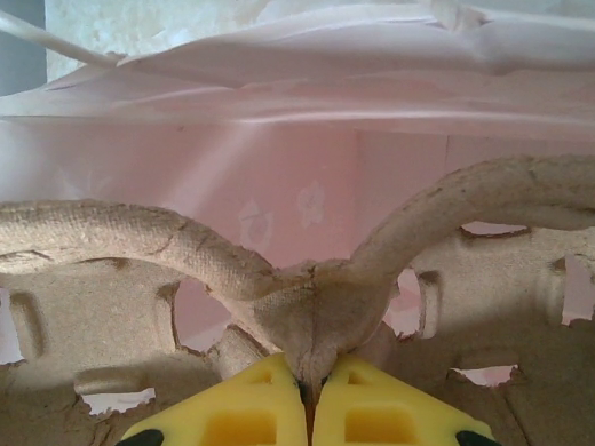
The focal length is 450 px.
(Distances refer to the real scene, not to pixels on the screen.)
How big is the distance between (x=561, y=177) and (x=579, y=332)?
0.06 metres

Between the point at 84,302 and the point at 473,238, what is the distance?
0.09 meters

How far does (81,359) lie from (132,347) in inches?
0.57

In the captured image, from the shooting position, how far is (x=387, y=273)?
0.08 meters

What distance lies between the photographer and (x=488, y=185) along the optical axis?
0.08 meters

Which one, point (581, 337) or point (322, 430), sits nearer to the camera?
point (322, 430)

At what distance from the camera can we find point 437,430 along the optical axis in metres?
0.06

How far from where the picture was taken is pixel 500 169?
0.263ft

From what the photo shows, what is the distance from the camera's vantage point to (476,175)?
0.08 meters

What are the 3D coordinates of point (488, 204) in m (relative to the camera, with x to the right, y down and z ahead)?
(0.034, -0.003, 0.080)

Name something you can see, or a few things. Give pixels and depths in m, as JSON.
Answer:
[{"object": "brown moulded-pulp cup carrier", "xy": [81, 321], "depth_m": 0.113}]

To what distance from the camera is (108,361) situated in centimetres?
12.0

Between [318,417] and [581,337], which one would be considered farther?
[581,337]

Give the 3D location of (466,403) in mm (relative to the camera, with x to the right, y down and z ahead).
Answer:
(43, 46, 115)

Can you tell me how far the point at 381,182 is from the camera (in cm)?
33.2

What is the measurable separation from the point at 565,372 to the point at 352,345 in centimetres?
7.0

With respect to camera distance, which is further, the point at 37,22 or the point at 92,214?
the point at 37,22

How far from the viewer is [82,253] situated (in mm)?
86
